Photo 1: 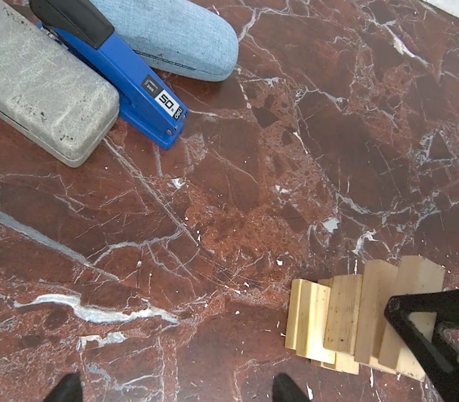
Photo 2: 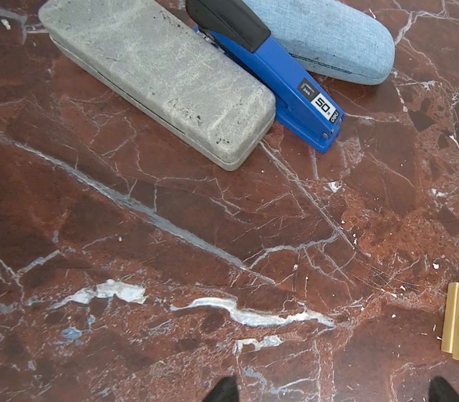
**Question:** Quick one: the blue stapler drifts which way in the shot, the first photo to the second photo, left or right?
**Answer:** right

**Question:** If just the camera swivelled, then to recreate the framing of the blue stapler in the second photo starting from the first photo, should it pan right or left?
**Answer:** left

